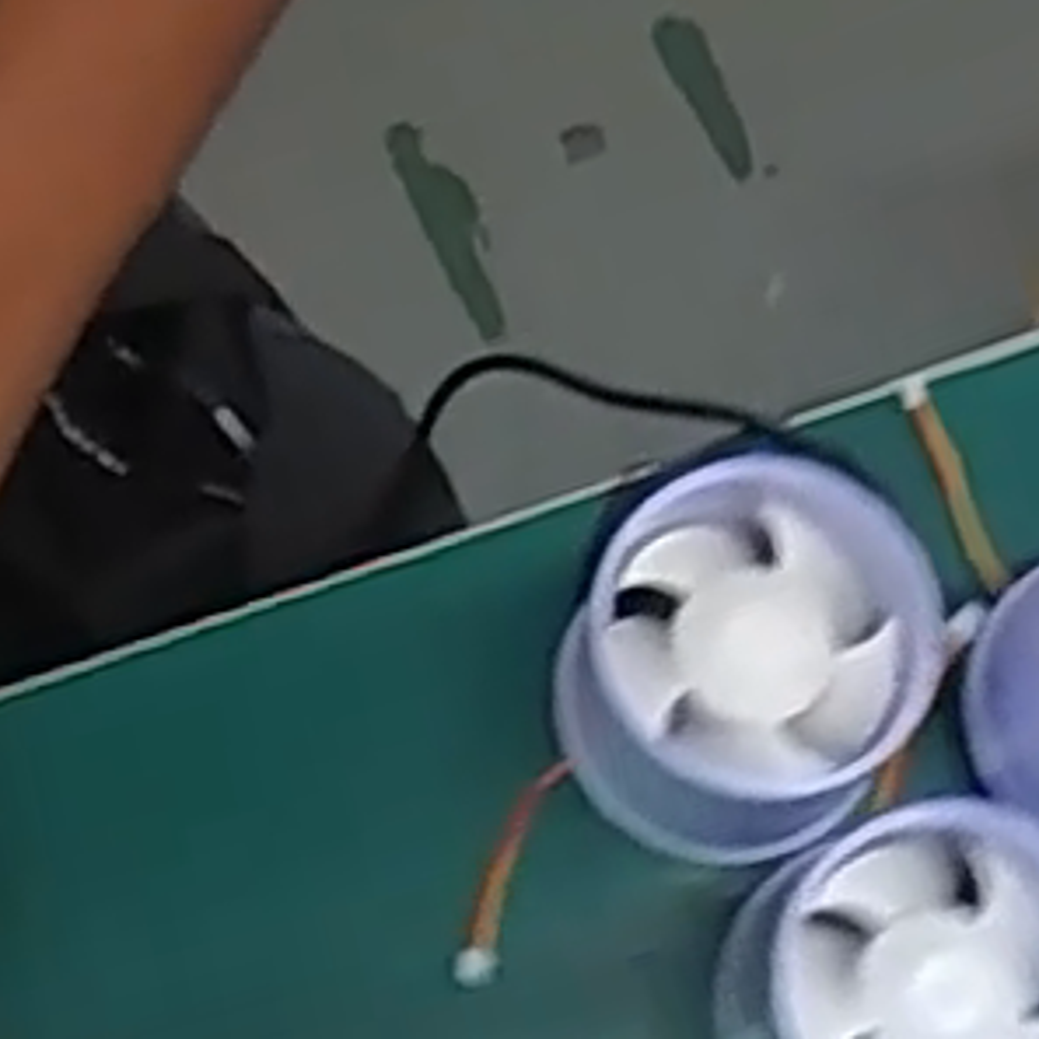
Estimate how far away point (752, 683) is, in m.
0.319
